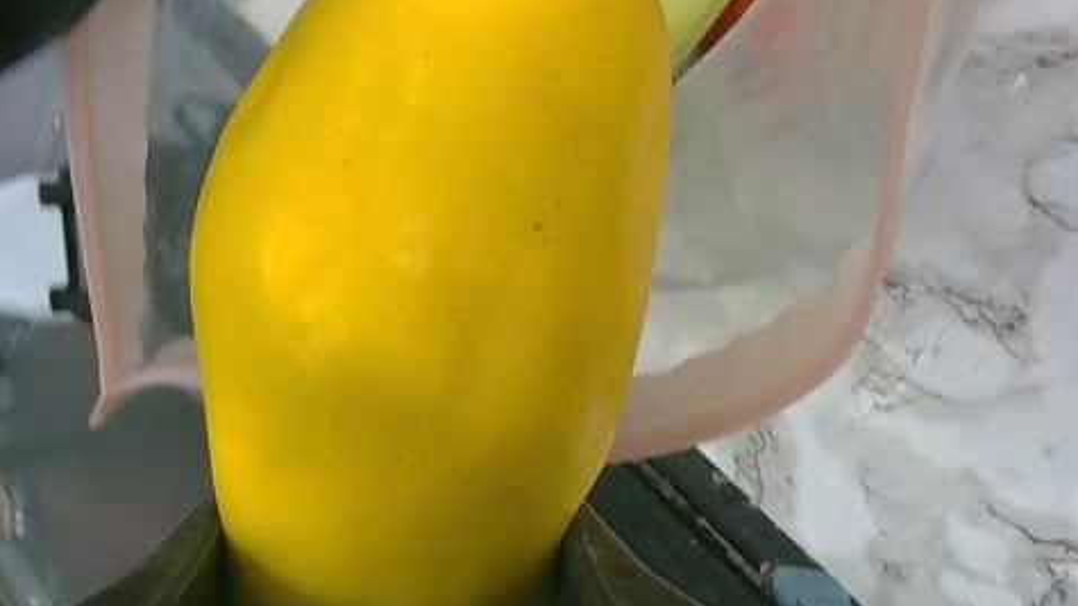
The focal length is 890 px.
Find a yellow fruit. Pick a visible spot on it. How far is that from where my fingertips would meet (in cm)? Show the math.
Where the fingertips would meet: pixel (403, 518), depth ≈ 14.9 cm
Yellow fruit: pixel (436, 189), depth ≈ 9.8 cm
Ahead = object depth - fingertip depth = 9.8 - 14.9 = -5.1 cm
Right of the fingertips ≈ 0.6 cm
Down from the fingertips ≈ -4.3 cm
Distance = √(ahead² + right² + down²) = √((-5.1)² + 0.6² + (-4.3)²) = 6.7 cm
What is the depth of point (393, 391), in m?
0.103
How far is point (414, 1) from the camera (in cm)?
9.8
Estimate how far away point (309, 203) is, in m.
0.100
